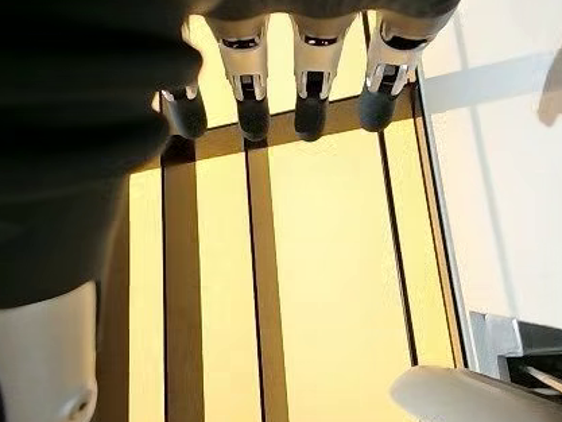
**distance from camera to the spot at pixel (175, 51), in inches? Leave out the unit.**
2.4

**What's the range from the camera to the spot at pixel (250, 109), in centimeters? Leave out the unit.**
16.6

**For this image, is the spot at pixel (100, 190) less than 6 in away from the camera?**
Yep.

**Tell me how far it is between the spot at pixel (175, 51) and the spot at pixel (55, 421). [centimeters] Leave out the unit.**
6.8

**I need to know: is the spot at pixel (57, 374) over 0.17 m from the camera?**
Nope.

